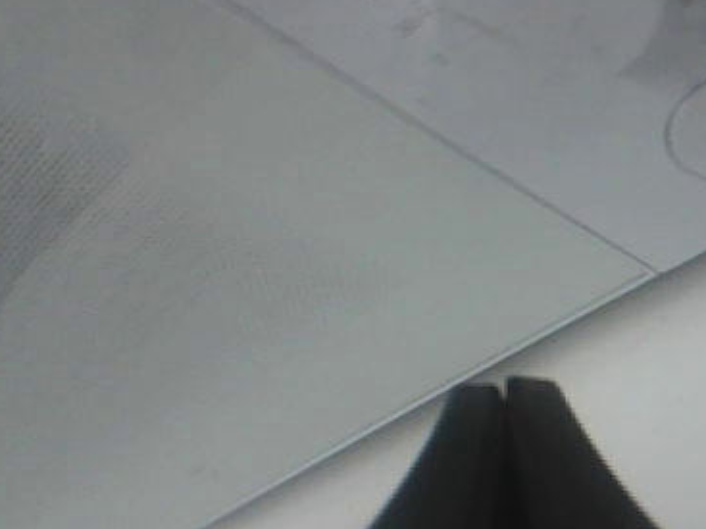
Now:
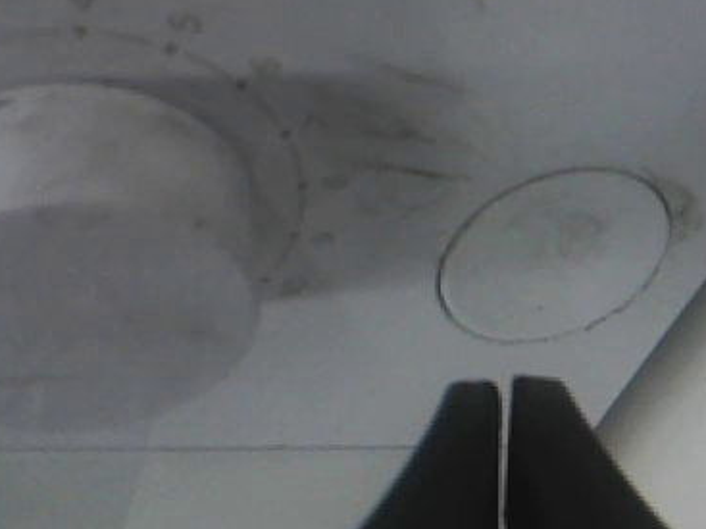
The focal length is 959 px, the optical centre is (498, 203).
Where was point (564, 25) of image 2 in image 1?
out of view
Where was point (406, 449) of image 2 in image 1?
[565, 213]
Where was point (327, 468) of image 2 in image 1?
[511, 201]
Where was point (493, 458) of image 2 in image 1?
on the gripper
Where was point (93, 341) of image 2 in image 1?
[548, 25]
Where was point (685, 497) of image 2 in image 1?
out of view
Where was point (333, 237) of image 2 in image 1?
[655, 36]
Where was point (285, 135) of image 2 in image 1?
out of view
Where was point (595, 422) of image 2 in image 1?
[682, 258]
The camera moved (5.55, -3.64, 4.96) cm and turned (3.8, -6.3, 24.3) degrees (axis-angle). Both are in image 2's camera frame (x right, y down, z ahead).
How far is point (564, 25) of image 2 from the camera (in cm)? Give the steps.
Match in image 1: out of view, so can't triangulate
Estimated depth ≈ 11.2 cm
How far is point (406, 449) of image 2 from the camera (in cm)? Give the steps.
Match in image 1: (565, 213)
Lens distortion: small
Without the rotation = (565, 213) rotated by (-3.8, 6.3, -24.3) degrees = (681, 224)
Disparity in x = 681 - 406 = 275 px
Pixels from centre = 681 - 498 = 183 px
Depth = (focal length × move right - pixels from centre × move ahead) / disparity = (959 × 5.55 - 183 × 4.96) / 275 = (5322.45 - 907.68) / 275 = 4414.77 / 275 = 16.1 cm
